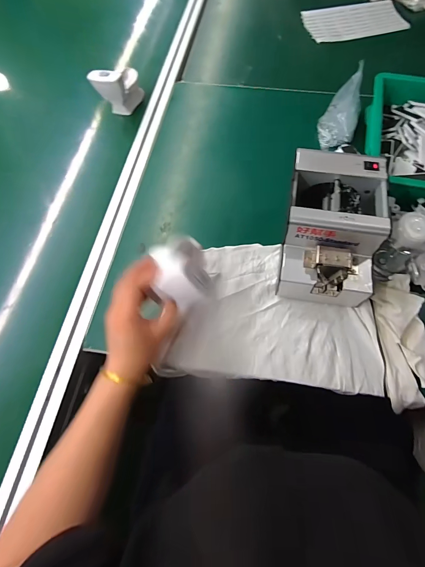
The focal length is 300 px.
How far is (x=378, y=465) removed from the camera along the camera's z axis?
22.75 inches

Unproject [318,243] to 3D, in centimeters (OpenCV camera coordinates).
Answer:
(15.0, -5.8, 40.4)

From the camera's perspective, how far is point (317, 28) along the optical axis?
640 mm

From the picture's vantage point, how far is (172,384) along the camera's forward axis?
67.3cm

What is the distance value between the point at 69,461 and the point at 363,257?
43.0cm

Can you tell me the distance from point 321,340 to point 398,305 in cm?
12.1

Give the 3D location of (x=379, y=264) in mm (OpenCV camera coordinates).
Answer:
(266, -32, 455)

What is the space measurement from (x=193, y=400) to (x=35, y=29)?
7.386ft

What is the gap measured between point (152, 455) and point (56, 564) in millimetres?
357

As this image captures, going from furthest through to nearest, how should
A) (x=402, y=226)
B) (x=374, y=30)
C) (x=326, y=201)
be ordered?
(x=374, y=30) > (x=326, y=201) > (x=402, y=226)

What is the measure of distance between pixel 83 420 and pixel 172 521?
15.8 centimetres

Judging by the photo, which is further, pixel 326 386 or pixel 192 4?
pixel 192 4

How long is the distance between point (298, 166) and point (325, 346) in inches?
10.39

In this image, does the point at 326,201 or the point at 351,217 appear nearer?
the point at 351,217

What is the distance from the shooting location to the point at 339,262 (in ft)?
1.25

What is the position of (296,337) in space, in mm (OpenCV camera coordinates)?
(129, 75, 460)

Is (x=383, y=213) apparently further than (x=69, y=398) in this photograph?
No

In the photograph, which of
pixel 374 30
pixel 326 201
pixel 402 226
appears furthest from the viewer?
pixel 374 30

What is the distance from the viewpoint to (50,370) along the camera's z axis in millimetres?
493

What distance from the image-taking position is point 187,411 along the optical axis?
67.4cm

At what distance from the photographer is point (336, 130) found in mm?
534

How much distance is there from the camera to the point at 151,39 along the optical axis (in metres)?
1.83

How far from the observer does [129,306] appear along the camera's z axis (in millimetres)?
400
